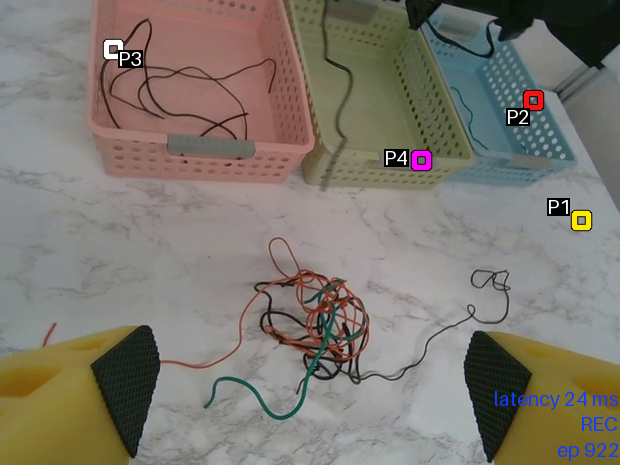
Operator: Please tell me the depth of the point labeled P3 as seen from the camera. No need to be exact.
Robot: 0.45 m.
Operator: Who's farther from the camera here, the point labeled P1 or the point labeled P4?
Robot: The point labeled P1.
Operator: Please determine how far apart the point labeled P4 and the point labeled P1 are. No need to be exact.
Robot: 0.40 m.
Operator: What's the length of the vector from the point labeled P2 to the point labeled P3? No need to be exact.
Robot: 0.63 m.
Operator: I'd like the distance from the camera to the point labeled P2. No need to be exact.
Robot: 0.62 m.
